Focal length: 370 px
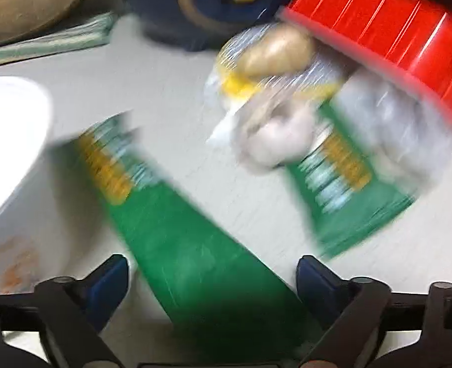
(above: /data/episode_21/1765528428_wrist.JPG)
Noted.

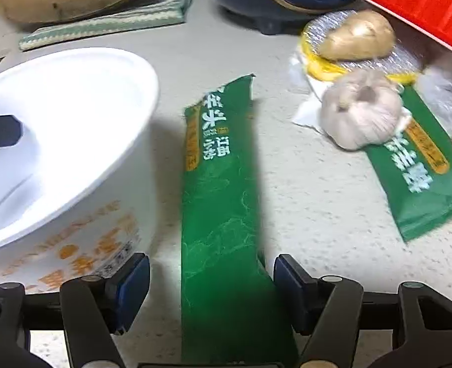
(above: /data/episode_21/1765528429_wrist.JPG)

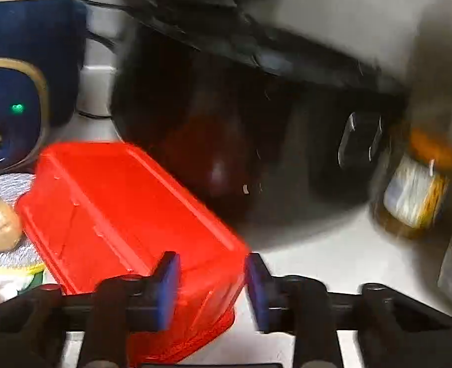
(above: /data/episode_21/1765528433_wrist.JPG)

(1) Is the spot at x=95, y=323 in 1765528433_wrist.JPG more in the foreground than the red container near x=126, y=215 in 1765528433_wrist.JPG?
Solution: Yes
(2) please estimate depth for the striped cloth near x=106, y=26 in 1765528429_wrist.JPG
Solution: Its depth is about 41.5 cm.
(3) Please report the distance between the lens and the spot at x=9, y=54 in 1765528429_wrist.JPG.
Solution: Somewhere near 43.7 cm.
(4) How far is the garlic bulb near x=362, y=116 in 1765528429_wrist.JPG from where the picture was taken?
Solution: Roughly 20.3 cm from the viewpoint.
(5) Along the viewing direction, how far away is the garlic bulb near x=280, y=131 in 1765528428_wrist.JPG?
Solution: It's about 20.8 cm away.
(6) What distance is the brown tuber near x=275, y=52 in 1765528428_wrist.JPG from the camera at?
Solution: It's roughly 24.8 cm from the lens.
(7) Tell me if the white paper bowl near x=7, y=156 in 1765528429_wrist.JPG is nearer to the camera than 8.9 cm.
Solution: No
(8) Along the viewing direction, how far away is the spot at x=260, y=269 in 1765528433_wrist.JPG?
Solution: Looks like 11.6 cm.
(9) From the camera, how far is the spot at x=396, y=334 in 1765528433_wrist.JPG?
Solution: 6.6 cm.
